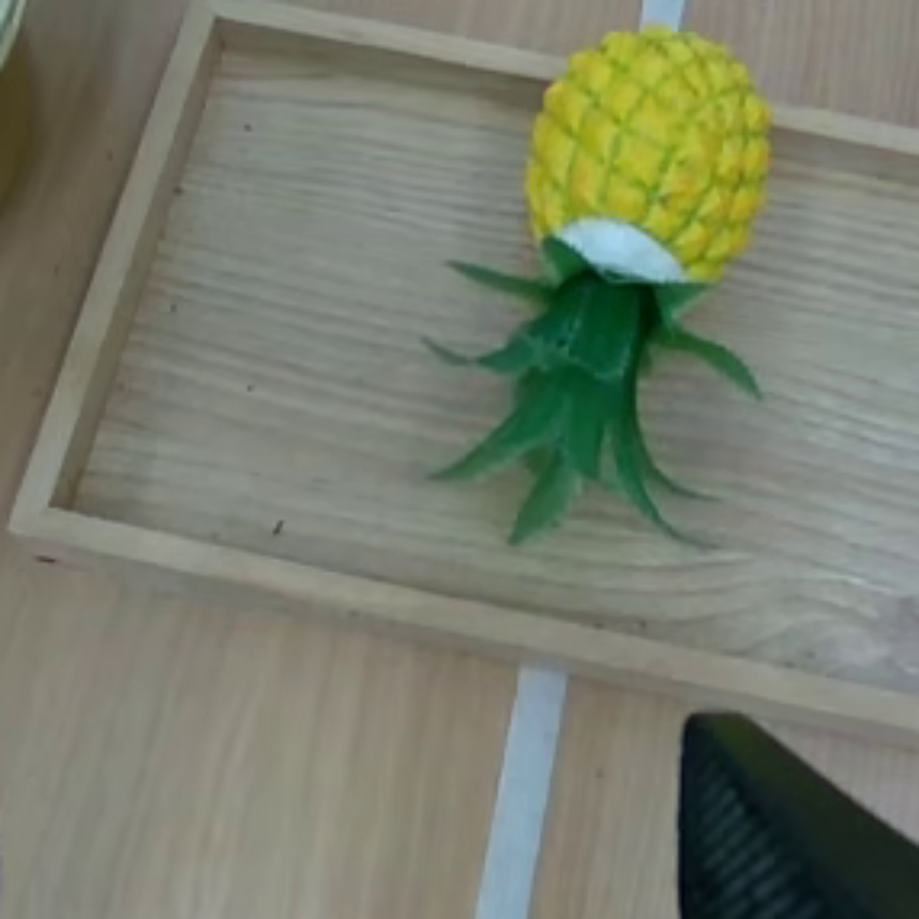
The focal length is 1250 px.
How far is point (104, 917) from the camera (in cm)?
29.1
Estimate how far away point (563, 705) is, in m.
0.31
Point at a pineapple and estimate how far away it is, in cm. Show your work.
Position in the image: (647, 142)
Endpoints: (588, 481), (613, 32)
Size in pixels = √((613 - 588)² + (481 - 32)²) = 450 px
Physical size ≈ 11.1 cm
Distance from the camera = focal length · physical size / size in pixels = 1250 · 11.1 / 450 = 30.8 cm
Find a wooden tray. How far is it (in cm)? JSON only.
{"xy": [904, 579], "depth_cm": 31.2}
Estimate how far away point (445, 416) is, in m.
0.32
